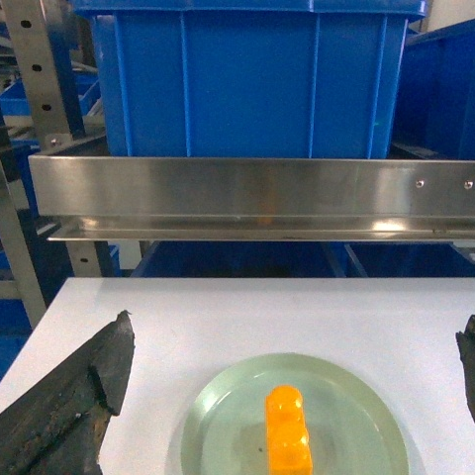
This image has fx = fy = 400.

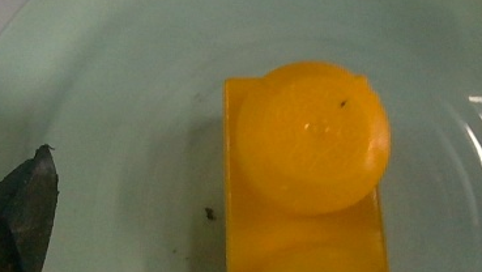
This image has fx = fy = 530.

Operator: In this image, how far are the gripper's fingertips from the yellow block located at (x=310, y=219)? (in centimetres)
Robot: 1.1 cm
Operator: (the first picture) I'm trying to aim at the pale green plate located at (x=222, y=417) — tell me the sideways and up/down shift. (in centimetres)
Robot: left by 3.9 cm / down by 24.0 cm
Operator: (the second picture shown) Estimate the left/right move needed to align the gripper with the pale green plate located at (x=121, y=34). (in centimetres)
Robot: left by 3.7 cm
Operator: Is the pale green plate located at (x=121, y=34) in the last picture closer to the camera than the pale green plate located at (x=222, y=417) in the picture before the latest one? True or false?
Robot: true
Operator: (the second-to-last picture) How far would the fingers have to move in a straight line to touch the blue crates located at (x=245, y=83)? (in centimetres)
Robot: 36.2 cm
